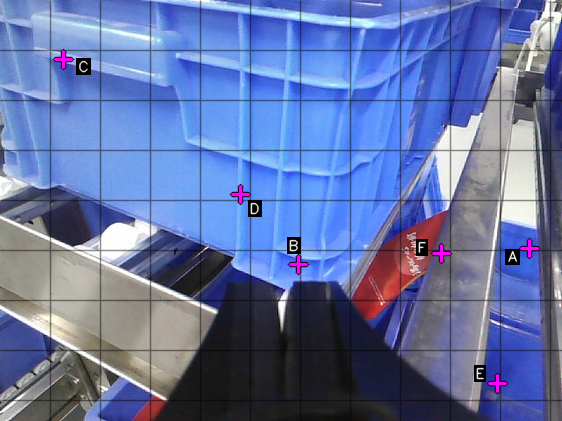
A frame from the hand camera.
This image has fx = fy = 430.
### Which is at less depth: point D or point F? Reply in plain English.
Comparing point D and point F, the smaller distance from the camera belongs to point D.

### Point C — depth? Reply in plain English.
In this image, the depth of point C is roughly 265 millimeters.

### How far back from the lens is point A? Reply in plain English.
The distance between the camera and point A comes out to 1218 millimeters.

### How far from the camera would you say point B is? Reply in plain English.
From the look of it, point B is 270 millimeters from the camera.

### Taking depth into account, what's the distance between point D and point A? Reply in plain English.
As the crow flies, point D to point A is 1208 millimeters.

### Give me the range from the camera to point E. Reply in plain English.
Point E appears at a camera distance of 839 millimeters.

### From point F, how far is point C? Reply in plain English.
The straight-line distance between point F and point C is 270 millimeters.

